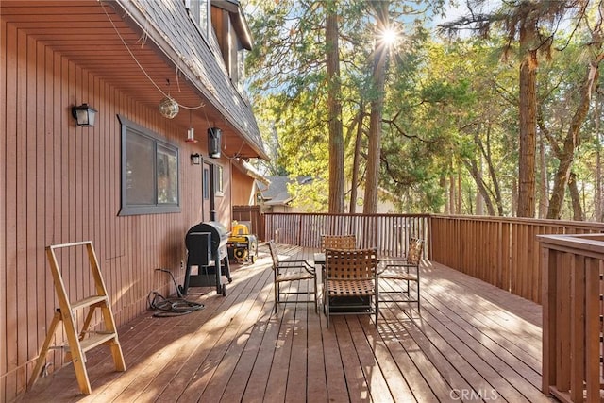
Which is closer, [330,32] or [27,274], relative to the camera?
[27,274]

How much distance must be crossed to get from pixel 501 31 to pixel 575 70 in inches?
309

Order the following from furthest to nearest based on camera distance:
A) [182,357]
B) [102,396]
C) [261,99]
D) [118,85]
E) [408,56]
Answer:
[261,99], [408,56], [118,85], [182,357], [102,396]

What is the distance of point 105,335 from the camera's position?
2.96 metres

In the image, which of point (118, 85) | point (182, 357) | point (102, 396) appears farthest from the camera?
point (118, 85)

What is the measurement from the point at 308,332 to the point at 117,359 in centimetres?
177

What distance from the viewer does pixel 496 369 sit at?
2.94 m

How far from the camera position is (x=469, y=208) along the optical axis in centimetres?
3077

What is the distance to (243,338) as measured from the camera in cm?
370

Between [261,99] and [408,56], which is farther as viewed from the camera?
[261,99]

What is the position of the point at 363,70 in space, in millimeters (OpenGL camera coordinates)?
(1763, 3741, -10594)

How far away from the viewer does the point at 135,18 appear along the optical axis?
2430 mm

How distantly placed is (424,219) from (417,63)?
15.4ft

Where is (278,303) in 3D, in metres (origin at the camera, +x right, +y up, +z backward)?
(-0.31, -1.35, -4.91)

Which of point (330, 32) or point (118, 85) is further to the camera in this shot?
point (330, 32)

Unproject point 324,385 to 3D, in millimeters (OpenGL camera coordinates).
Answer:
(161, -1338, -2701)

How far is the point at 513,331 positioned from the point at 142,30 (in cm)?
431

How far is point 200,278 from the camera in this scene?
19.0ft

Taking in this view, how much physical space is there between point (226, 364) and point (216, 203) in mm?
5732

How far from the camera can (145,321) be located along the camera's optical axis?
431 cm

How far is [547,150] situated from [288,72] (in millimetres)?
16811

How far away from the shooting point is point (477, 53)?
13.0 m

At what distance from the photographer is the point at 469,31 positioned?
298 inches
